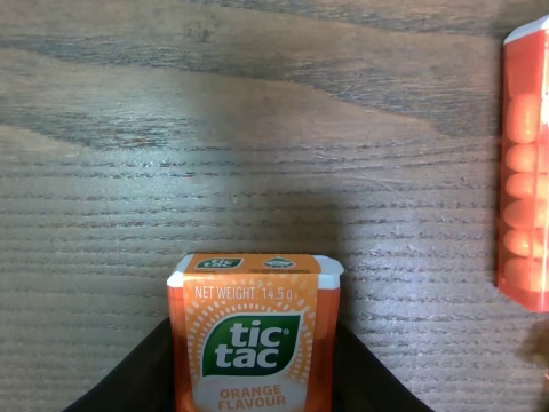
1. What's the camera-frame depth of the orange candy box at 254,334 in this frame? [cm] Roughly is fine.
8 centimetres.
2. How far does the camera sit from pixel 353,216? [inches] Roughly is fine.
4 inches.
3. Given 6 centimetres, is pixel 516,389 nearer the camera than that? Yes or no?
No.
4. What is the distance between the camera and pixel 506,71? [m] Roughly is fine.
0.09 metres.
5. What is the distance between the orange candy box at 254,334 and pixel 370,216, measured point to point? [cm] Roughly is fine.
4 centimetres.
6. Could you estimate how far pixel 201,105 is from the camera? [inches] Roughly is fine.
3 inches.
